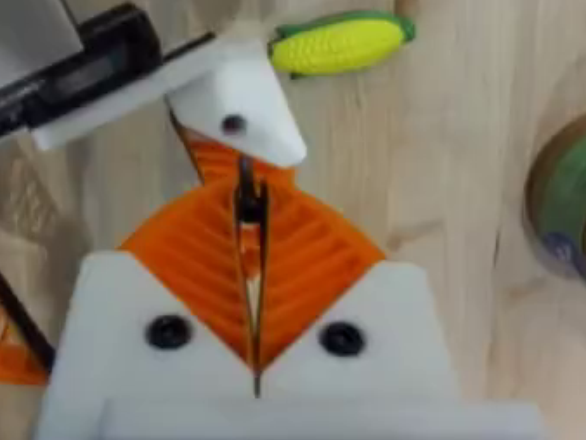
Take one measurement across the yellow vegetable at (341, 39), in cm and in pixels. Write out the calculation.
Physical size ≈ 3.6 cm
Endpoints: (336, 15), (349, 72)
Apparent size = √((349 − 336)² + (72 − 15)²) = 58 px
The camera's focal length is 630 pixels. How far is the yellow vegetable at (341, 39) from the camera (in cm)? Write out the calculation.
Depth = focal length × physical size ÷ apparent size = 630 × 3.6 ÷ 58 = 39.1 cm
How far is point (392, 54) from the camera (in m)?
0.431
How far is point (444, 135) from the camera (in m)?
0.455
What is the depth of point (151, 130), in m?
0.414
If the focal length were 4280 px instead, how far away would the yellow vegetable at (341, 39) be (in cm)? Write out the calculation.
Depth = focal length × physical size ÷ apparent size = 4280 × 3.6 ÷ 58 = 265.7 cm
